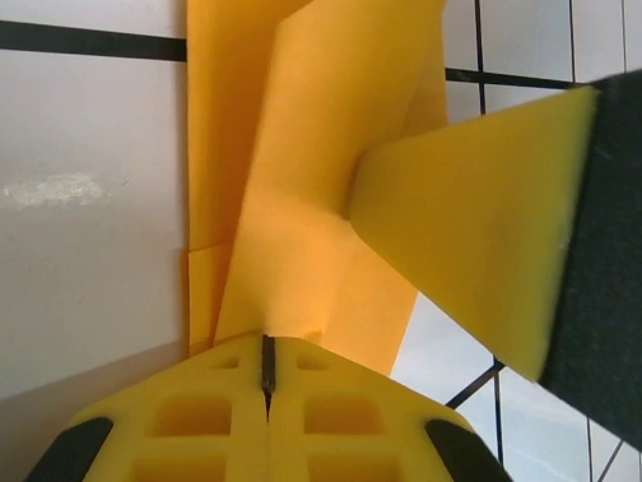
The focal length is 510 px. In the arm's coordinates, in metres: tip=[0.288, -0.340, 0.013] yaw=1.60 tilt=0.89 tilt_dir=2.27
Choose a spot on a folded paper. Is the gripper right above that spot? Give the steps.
Folded paper: at (289, 125)
Where the gripper would land: (268, 362)
Gap right in the picture ≈ -0.005 m (as if seen from straight overhead; perspective puts the point's pixel right of the landing spot)
Gap up in the picture ≈ 0.043 m
Picture right, in the arm's axes = (cos(yaw), sin(yaw)) = (cos(1.60), sin(1.60)) = (-0.029, 1.000)
Picture up, in the arm's axes = (-sin(yaw), cos(yaw)) = (-1.000, -0.029)
Move = gap right × picture right + gap up × picture up = -0.005 × (-0.029, 1.000) + 0.043 × (-1.000, -0.029) = (-0.043, -0.006) m
New position = tip + move = (0.288, -0.340) + (-0.043, -0.006) = (0.245, -0.346) m
Distance to move = √((-0.043)² + (-0.006)²) = 0.043 m
Lined up (within 0.02 m)? 0.043 ≥ 0.02, so no
